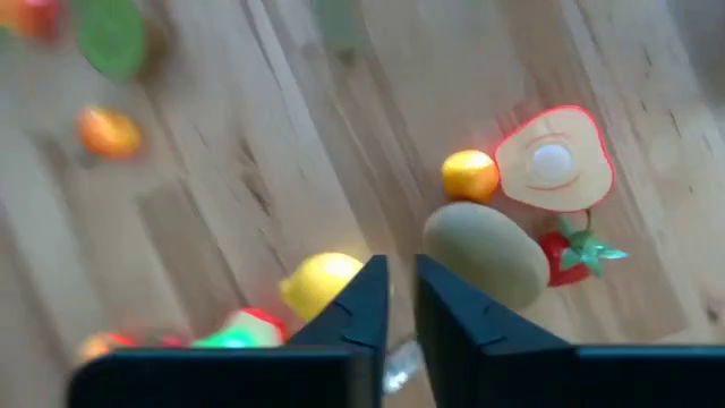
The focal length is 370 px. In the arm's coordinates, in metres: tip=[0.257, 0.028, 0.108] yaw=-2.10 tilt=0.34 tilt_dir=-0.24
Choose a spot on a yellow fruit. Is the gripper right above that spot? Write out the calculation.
Yellow fruit: at (320, 281)
Spot straight below the gripper: (406, 225)
Error right in the picture ~ -0.047 m
Error up in the picture ~ -0.029 m
Picture right, in the arm's axes = (cos(yaw), sin(yaw)) = (cos(-2.10), sin(-2.10)) = (-0.505, -0.863)
Picture up, in the arm's axes = (-sin(yaw), cos(yaw)) = (0.863, -0.505)
Move = error right * picture right + error up * picture up = -0.047 * (-0.505, -0.863) + (-0.029) * (0.863, -0.505) = (-0.001, 0.055) m
Goal = tip + move = (0.257, 0.028) + (-0.001, 0.055) = (0.256, 0.083) m
Length of the move = sqrt((-0.001)**2 + 0.055**2) = 0.055 m
Lined up (within 0.02 m)? 0.055 >= 0.02, so no
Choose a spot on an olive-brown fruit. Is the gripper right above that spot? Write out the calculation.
Olive-brown fruit: at (486, 255)
Spot straight below the gripper: (406, 225)
Error right in the picture ~ 0.040 m
Error up in the picture ~ -0.010 m
Picture right, in the arm's axes = (cos(yaw), sin(yaw)) = (cos(-2.10), sin(-2.10)) = (-0.505, -0.863)
Picture up, in the arm's axes = (-sin(yaw), cos(yaw)) = (0.863, -0.505)
Move = error right * picture right + error up * picture up = 0.040 * (-0.505, -0.863) + (-0.010) * (0.863, -0.505) = (-0.029, -0.029) m
Goal = tip + move = (0.257, 0.028) + (-0.029, -0.029) = (0.228, -0.001) m
Length of the move = sqrt((-0.029)**2 + (-0.029)**2) = 0.041 m
Lined up (within 0.02 m)? 0.041 >= 0.02, so no
